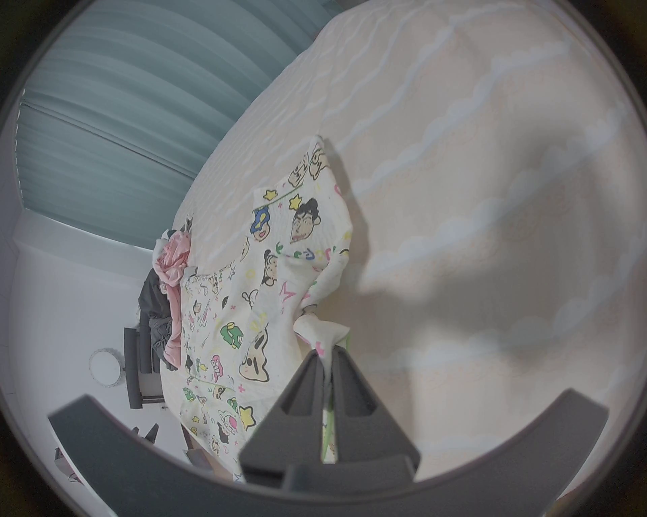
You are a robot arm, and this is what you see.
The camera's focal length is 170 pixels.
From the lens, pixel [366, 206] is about 15.3 cm away.
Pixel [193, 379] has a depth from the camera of 30.1 cm.
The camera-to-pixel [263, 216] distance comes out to 23.6 cm.
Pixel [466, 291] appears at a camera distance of 9.1 cm.
